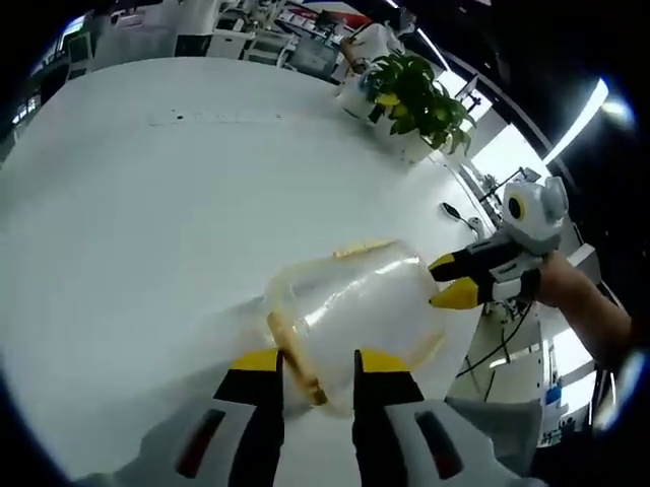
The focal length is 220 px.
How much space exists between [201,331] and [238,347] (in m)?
0.033

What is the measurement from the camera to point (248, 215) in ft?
0.745

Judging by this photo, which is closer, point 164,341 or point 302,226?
point 164,341

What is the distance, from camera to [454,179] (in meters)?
1.007

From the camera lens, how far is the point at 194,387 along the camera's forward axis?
0.117 m

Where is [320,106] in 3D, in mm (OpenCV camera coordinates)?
(-8, -446, 557)

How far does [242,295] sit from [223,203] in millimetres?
108

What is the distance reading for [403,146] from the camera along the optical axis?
556 mm

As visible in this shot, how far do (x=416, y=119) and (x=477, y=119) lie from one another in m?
5.716

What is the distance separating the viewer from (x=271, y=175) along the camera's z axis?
0.918 ft

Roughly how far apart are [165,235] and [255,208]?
10.8cm

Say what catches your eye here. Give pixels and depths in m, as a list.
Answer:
- round white table (152, 203): 0.172 m

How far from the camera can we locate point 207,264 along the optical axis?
0.177m

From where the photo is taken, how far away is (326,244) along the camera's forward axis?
261 mm

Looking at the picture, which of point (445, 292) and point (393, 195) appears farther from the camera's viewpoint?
point (393, 195)

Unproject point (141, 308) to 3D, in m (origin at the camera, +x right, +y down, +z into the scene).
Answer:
(-0.148, 0.048, 0.124)

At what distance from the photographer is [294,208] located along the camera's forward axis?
266 millimetres
